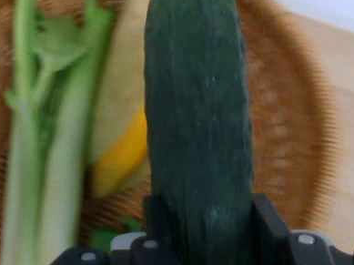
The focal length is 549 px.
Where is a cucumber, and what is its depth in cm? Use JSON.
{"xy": [197, 127], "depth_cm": 16.4}
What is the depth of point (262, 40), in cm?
36.5
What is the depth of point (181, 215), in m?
0.17
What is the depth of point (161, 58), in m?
0.17
